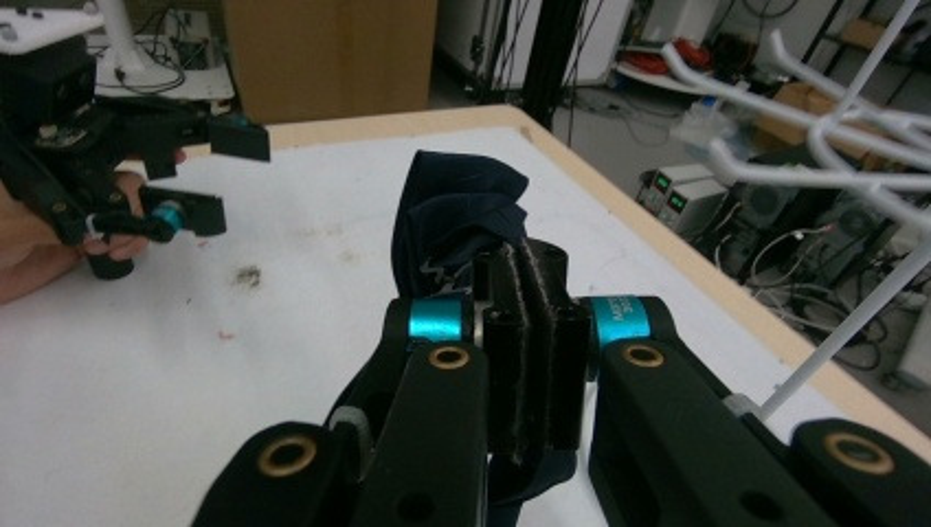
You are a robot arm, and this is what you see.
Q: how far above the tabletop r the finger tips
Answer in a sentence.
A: The tool tip's height over the tabletop is 17.8 centimetres.
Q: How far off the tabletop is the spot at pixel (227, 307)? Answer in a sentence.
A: Relative to the tabletop, the height of the spot at pixel (227, 307) is 0.0 centimetres.
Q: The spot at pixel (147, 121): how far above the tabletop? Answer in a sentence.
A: Relative to the tabletop, the height of the spot at pixel (147, 121) is 10.4 centimetres.
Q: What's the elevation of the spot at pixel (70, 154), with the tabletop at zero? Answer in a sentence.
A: Relative to the tabletop, the height of the spot at pixel (70, 154) is 10.8 centimetres.
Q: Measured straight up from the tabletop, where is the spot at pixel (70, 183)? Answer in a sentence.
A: Measured up from the tabletop, the spot at pixel (70, 183) is at 9.9 centimetres.
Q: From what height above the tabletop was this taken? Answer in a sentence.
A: The lens's height over the tabletop is 25.4 centimetres.
